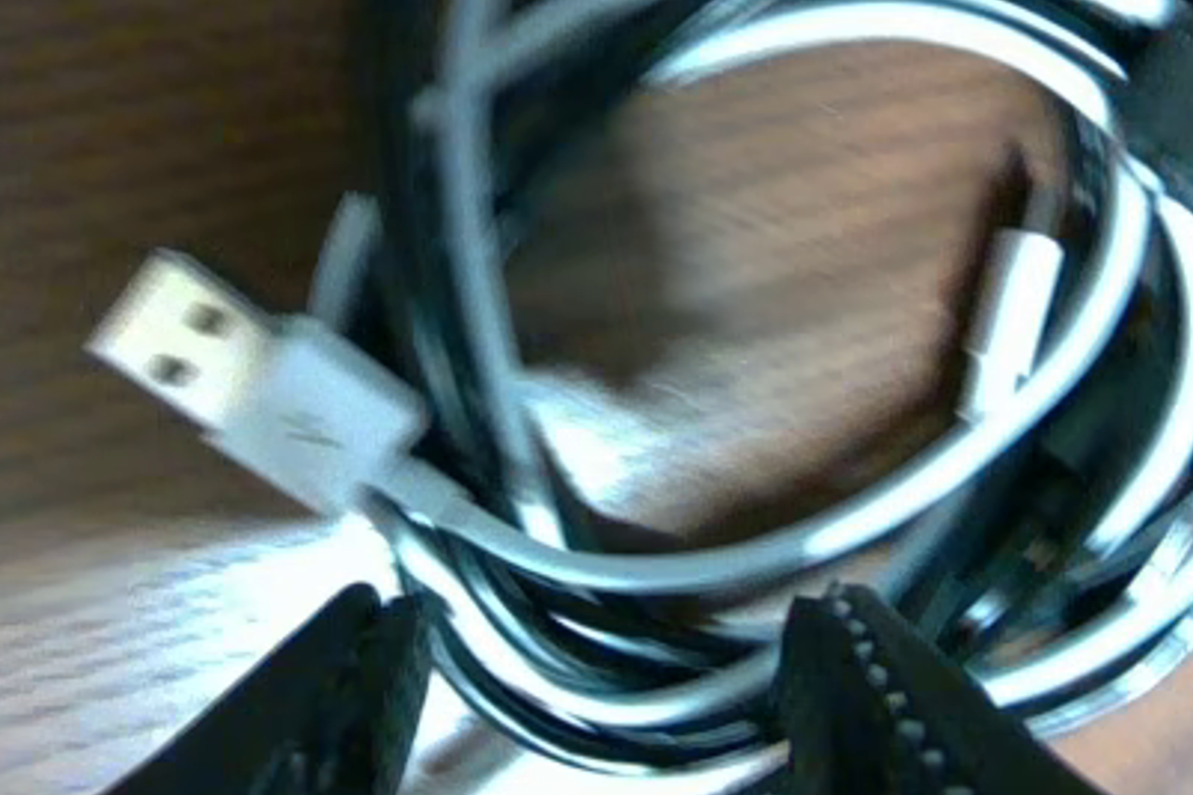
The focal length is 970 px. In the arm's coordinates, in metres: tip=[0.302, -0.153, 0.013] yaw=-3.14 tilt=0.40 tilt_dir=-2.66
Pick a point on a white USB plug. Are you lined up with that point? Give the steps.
White USB plug: pixel (248, 391)
Where the gripper would land: (568, 584)
Error right in the picture ≈ -0.030 m
Error up in the picture ≈ 0.027 m
Picture right, in the arm's axes = (cos(yaw), sin(yaw)) = (cos(-3.14), sin(-3.14)) = (-1.000, -0.002)
Picture up, in the arm's axes = (-sin(yaw), cos(yaw)) = (0.002, -1.000)
Move = error right × picture right + error up × picture up = -0.030 × (-1.000, -0.002) + 0.027 × (0.002, -1.000) = (0.030, -0.027) m
Target = tip + move = (0.302, -0.153) + (0.030, -0.027) = (0.332, -0.180) m
Length of the move = √(0.030² + (-0.027)²) = 0.040 m
Lined up (within 0.02 m)? 0.040 ≥ 0.02, so no
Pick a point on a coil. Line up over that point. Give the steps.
Coil: pixel (843, 272)
Where the gripper would land: (568, 584)
Error right in the picture ≈ 0.040 m
Error up in the picture ≈ 0.029 m
Picture right, in the arm's axes = (cos(yaw), sin(yaw)) = (cos(-3.14), sin(-3.14)) = (-1.000, -0.002)
Picture up, in the arm's axes = (-sin(yaw), cos(yaw)) = (0.002, -1.000)
Move = error right × picture right + error up × picture up = 0.040 × (-1.000, -0.002) + 0.029 × (0.002, -1.000) = (-0.040, -0.029) m
Target = tip + move = (0.302, -0.153) + (-0.040, -0.029) = (0.262, -0.182) m
Length of the move = √((-0.040)² + (-0.029)²) = 0.049 m
Lined up before the move (within 0.02 m)? 0.049 ≥ 0.02, so no
